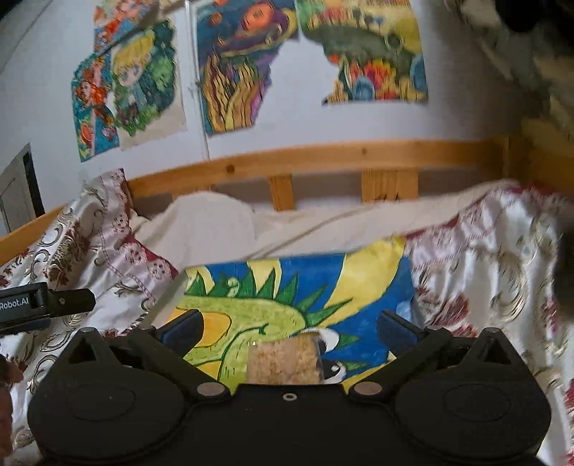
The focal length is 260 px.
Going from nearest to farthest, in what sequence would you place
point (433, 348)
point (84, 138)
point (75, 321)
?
point (433, 348)
point (75, 321)
point (84, 138)

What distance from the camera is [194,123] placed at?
0.60 m

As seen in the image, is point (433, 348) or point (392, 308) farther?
point (392, 308)

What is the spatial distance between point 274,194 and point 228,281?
0.755 feet

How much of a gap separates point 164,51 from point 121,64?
17.6 centimetres

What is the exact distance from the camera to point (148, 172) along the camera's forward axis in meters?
0.68

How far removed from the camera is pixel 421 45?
0.41 meters

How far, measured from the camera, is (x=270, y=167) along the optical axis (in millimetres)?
544

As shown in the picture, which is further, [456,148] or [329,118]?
[329,118]

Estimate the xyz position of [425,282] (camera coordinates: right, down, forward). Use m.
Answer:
(0.183, 0.047, 0.329)

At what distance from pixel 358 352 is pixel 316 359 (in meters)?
0.05

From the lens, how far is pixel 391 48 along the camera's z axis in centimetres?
43.2

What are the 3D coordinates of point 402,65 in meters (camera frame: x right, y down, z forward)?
(0.242, -0.395, 0.444)

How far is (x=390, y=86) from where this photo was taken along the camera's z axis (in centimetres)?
47.5

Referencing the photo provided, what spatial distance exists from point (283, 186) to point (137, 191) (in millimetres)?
414

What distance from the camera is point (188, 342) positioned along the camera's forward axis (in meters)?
0.11

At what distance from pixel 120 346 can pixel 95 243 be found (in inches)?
21.51

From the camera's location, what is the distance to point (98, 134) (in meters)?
0.66

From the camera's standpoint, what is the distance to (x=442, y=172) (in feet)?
1.55

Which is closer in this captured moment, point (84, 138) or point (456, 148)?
point (456, 148)

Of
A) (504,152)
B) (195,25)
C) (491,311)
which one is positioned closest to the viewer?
(491,311)

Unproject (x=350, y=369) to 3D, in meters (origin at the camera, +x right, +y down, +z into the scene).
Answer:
(0.061, 0.122, 0.246)

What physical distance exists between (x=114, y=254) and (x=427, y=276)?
1.840 ft
